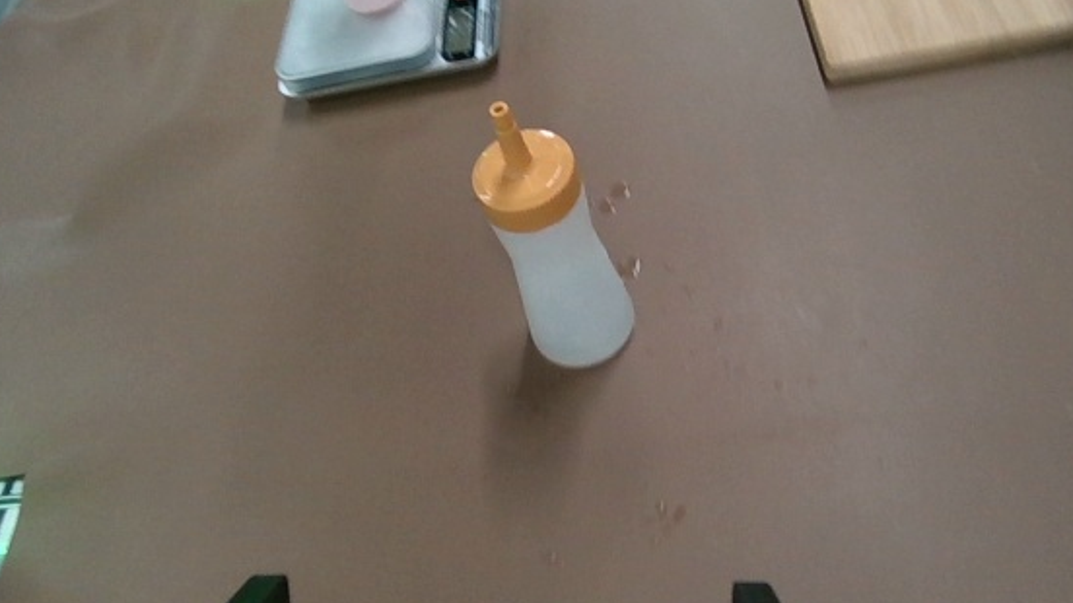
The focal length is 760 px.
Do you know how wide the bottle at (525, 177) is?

0.047 m

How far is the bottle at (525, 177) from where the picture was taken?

0.370 m

